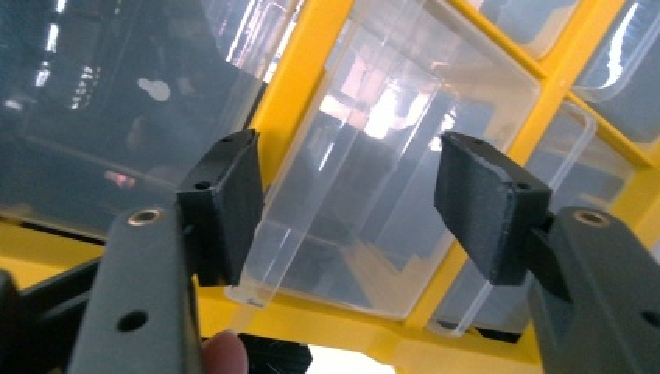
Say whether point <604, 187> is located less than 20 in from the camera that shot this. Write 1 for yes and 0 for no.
1

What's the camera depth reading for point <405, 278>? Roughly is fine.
6 in.

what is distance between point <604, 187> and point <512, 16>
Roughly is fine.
4 in.

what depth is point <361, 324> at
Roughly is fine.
5 in.

